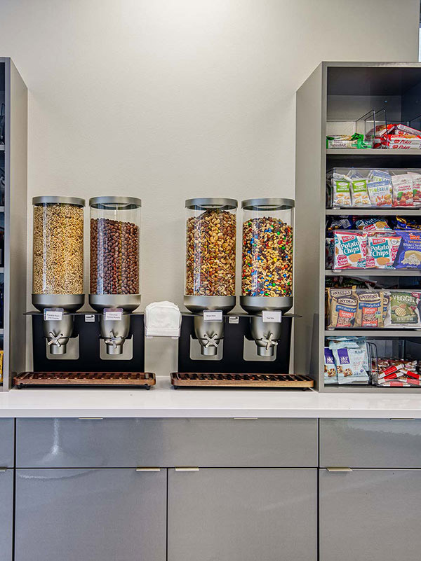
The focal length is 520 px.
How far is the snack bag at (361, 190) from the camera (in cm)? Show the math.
Edges: (358, 178), (362, 207)
Real span ≈ 11.5 cm
Span in the image = sqrt((362 - 358)^2 + (207 - 178)^2) = 29 px
Depth = focal length * real span / span in the image = 520 * 11.5 / 29 = 206.2 cm
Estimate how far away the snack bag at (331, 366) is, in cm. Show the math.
Edges: (328, 347), (328, 384)
Real span ≈ 15.0 cm
Span in the image = 384 - 347 = 37 px
Depth = focal length * real span / span in the image = 520 * 15.0 / 37 = 210.8 cm
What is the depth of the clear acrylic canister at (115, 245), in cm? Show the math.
Edges: (115, 196), (115, 294)
Real span ≈ 39.5 cm
Span in the image = 294 - 196 = 98 px
Depth = focal length * real span / span in the image = 520 * 39.5 / 98 = 209.6 cm
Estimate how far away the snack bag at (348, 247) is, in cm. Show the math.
Edges: (350, 230), (350, 269)
Real span ≈ 15.2 cm
Span in the image = 269 - 230 = 39 px
Depth = focal length * real span / span in the image = 520 * 15.2 / 39 = 202.7 cm
